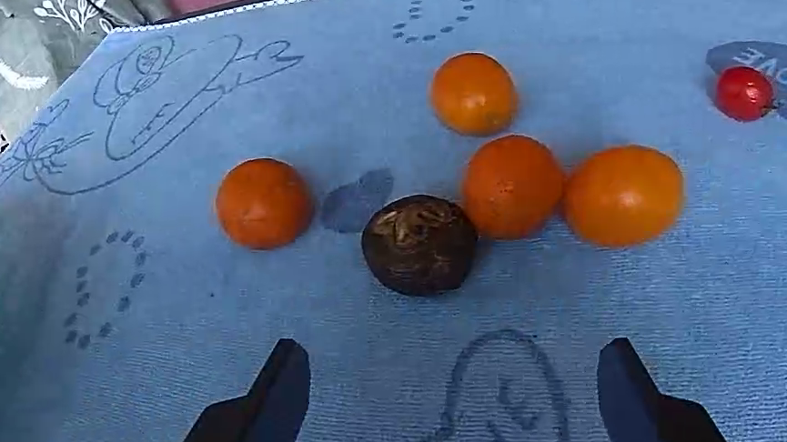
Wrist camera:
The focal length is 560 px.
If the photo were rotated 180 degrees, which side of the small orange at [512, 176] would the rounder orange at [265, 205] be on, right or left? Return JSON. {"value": "right"}
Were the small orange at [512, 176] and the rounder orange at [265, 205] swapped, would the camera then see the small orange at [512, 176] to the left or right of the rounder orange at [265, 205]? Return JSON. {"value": "left"}
